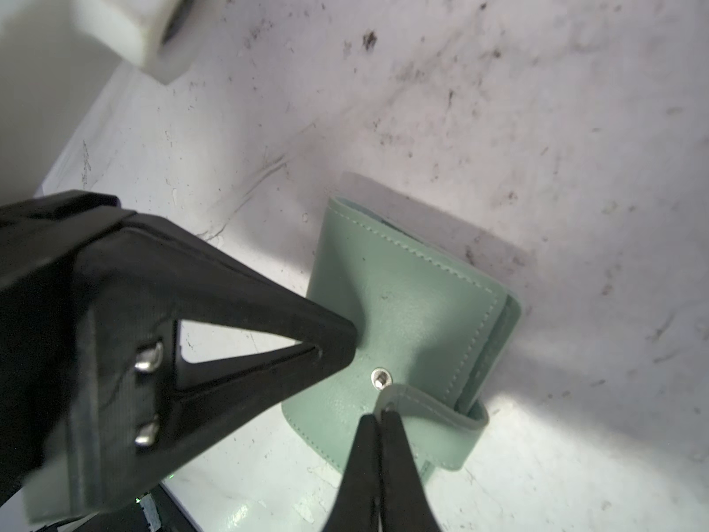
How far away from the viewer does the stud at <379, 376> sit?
Around 119 millimetres.
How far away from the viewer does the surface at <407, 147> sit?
Around 106 millimetres.
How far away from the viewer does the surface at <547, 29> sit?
Around 76 millimetres.
